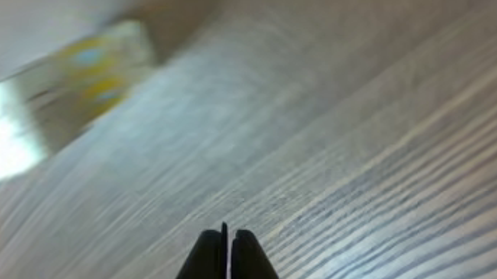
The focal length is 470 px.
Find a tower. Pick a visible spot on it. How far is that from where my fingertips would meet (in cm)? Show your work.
Where the fingertips would meet: at (227, 252), depth ~ 9.5 cm
Tower: at (52, 103), depth ~ 16.6 cm
Forward = object depth - fingertip depth = 16.6 - 9.5 = 7.1 cm
Right of the fingertips ~ -6.2 cm
Down from the fingertips ~ -2.7 cm
Total distance = sqrt(forward**2 + right**2 + down**2) = sqrt(7.1**2 + (-6.2)**2 + (-2.7)**2) = 9.8 cm
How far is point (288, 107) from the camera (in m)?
0.218
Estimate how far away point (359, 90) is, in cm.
20.3
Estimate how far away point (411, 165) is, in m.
0.207
